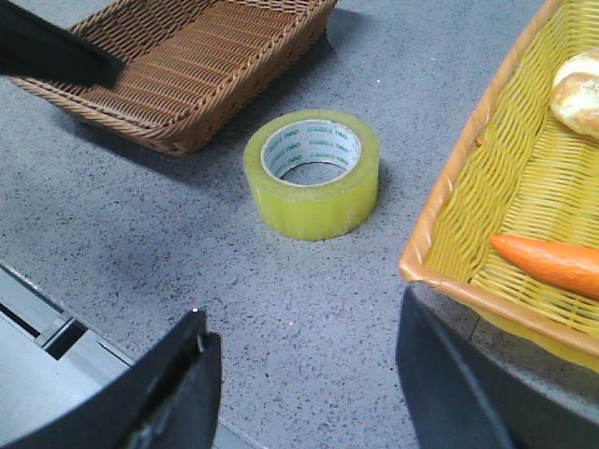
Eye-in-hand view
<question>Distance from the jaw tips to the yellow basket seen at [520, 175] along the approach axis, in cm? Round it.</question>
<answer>Estimated 27 cm.</answer>
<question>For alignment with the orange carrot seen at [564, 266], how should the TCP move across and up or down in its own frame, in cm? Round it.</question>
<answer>You'd move 17 cm right and 6 cm down.</answer>
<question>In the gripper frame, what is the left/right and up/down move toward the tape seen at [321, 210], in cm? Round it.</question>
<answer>Move 1 cm right and 5 cm down.</answer>
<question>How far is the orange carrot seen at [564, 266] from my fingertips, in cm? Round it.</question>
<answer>I estimate 24 cm.</answer>
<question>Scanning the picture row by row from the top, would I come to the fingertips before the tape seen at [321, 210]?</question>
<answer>No.</answer>
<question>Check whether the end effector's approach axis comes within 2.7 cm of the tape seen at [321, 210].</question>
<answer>no</answer>
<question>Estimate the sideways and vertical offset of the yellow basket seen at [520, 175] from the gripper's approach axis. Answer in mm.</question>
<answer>You'd move 179 mm right and 33 mm down.</answer>
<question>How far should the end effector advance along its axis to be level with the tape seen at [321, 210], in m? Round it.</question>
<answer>About 0.23 m.</answer>
